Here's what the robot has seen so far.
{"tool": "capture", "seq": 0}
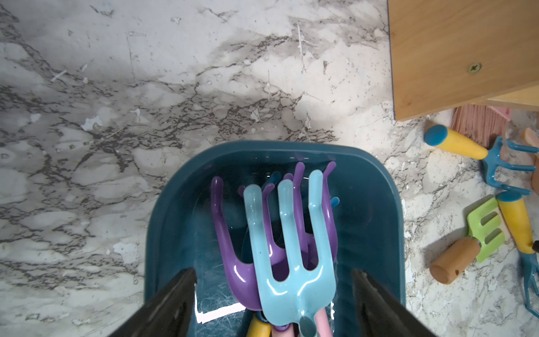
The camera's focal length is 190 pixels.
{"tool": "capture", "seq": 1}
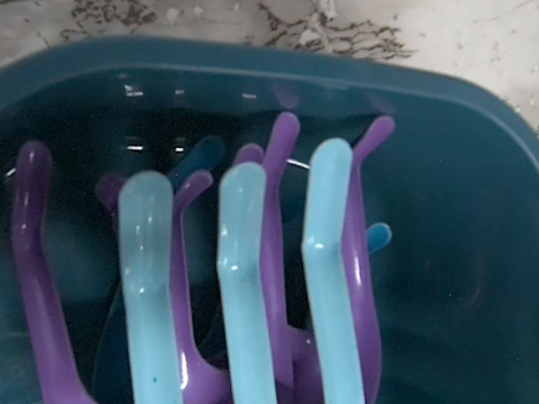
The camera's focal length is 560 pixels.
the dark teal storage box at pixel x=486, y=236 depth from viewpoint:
0.16 meters
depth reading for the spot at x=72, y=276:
0.15 meters
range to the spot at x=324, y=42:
0.19 meters
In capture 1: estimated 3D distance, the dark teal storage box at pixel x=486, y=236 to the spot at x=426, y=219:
0.02 meters
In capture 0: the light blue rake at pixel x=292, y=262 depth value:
0.12 meters
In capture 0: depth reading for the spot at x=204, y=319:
0.15 meters
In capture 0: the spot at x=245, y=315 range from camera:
0.16 meters
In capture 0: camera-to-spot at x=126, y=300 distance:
0.14 meters
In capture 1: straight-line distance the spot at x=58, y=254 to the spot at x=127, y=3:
0.07 meters
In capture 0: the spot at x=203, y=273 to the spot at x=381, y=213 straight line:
0.15 meters
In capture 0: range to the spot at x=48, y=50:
0.13 meters
